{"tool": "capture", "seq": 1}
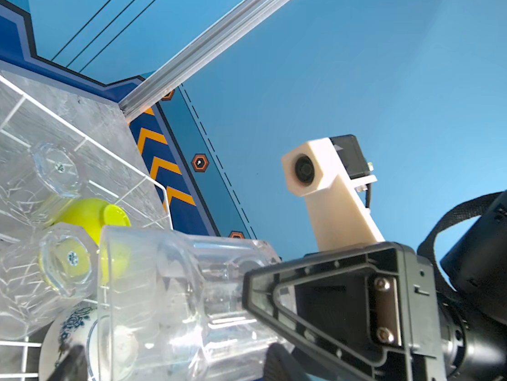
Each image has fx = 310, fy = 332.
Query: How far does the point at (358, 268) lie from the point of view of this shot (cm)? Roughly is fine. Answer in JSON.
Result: {"result_cm": 17}
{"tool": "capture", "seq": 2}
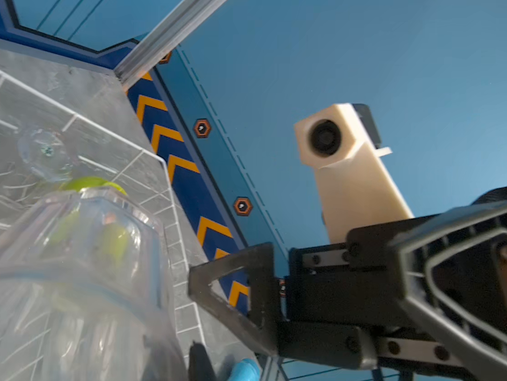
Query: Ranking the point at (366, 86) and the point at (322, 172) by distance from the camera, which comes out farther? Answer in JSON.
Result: {"result": "point at (366, 86)"}
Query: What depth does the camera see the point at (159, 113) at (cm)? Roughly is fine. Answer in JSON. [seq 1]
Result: {"result_cm": 77}
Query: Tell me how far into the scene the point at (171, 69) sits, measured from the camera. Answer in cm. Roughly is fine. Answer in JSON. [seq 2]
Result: {"result_cm": 71}
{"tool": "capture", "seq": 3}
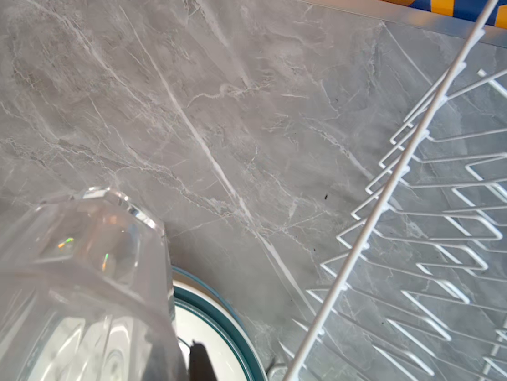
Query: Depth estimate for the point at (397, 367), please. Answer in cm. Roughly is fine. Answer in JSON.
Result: {"result_cm": 32}
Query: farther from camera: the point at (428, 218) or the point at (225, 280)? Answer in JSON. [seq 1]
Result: {"result": "point at (428, 218)"}
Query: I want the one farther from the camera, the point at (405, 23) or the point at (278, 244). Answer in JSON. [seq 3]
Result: {"result": "point at (405, 23)"}
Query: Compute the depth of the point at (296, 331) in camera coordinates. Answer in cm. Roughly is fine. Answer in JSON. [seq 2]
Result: {"result_cm": 20}
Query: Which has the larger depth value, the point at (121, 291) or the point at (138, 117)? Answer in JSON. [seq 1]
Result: {"result": "point at (138, 117)"}
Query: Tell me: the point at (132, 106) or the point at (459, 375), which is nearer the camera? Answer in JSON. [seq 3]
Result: {"result": "point at (132, 106)"}
